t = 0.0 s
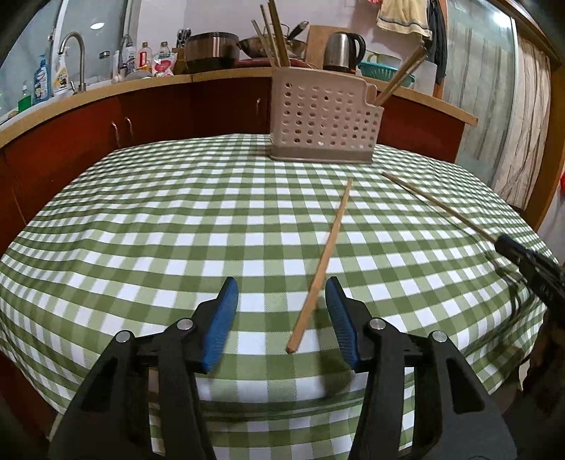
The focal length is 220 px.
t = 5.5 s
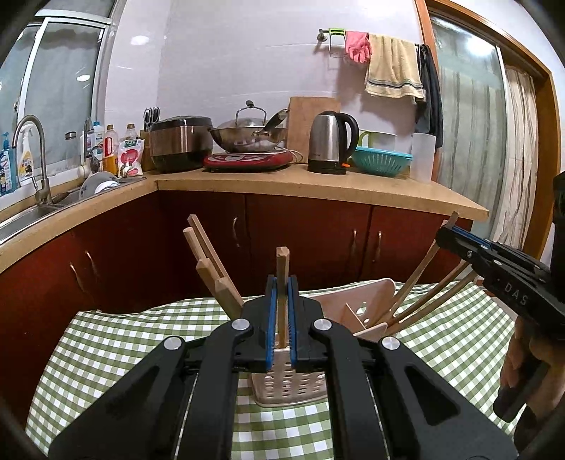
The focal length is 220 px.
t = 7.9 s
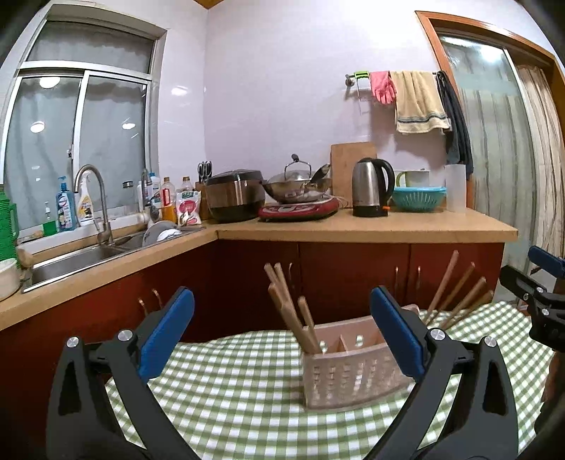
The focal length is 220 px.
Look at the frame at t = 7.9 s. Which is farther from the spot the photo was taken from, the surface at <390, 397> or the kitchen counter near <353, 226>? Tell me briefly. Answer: The kitchen counter near <353, 226> lies farther out.
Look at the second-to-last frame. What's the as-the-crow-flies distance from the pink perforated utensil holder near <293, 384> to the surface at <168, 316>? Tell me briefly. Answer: Roughly 28.9 cm in a straight line.
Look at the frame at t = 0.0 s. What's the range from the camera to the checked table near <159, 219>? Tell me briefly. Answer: Its depth is about 18.7 cm.
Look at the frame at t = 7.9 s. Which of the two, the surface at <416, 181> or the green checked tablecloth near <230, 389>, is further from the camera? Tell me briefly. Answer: The surface at <416, 181> is further.
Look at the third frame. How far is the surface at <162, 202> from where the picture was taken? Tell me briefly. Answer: Close to 105.1 cm.
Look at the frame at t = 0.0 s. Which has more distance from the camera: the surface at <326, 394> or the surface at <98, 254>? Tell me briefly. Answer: It's the surface at <98, 254>.
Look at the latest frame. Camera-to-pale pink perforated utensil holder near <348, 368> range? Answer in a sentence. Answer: The pale pink perforated utensil holder near <348, 368> sits about 22.4 cm away.
